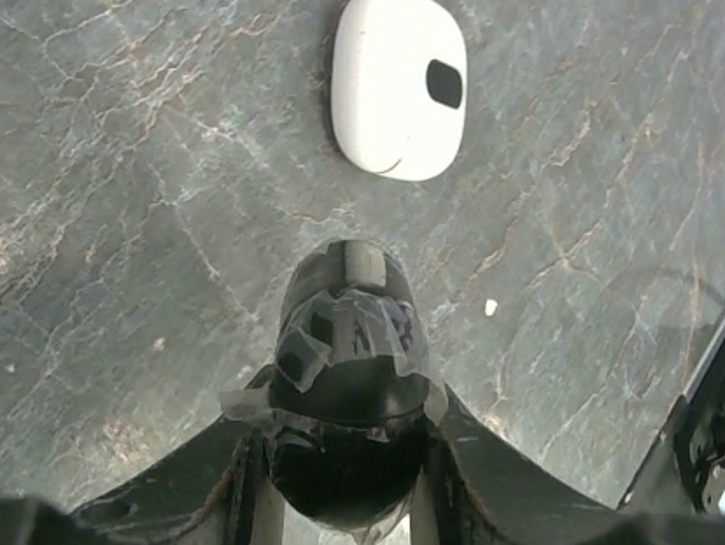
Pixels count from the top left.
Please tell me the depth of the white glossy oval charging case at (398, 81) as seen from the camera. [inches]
7.4 inches.
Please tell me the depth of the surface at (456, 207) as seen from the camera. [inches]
9.6 inches.
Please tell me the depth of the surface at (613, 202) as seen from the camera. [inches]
12.9 inches.
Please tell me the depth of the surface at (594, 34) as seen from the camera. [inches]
12.2 inches.
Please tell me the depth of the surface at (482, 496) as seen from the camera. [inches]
3.1 inches.
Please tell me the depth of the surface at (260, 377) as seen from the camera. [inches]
5.4 inches.
